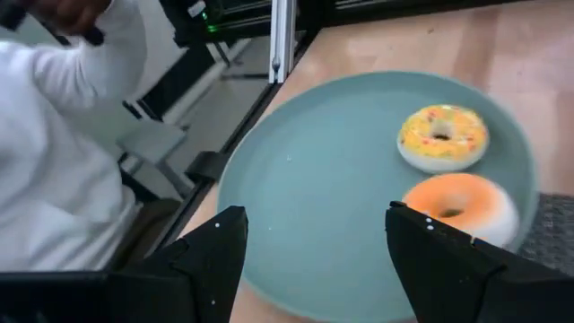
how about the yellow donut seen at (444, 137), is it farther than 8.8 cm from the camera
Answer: Yes
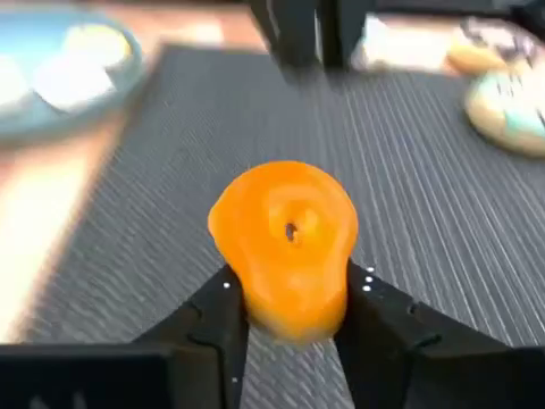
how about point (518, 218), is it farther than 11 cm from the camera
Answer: Yes
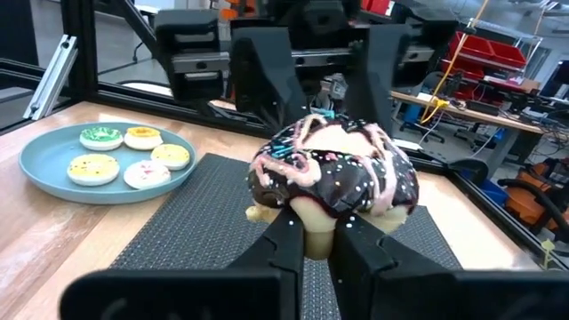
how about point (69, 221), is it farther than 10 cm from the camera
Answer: Yes
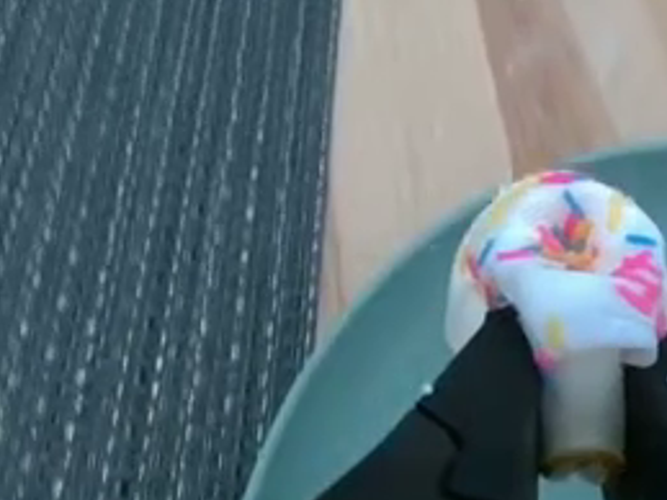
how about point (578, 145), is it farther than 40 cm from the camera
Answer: No
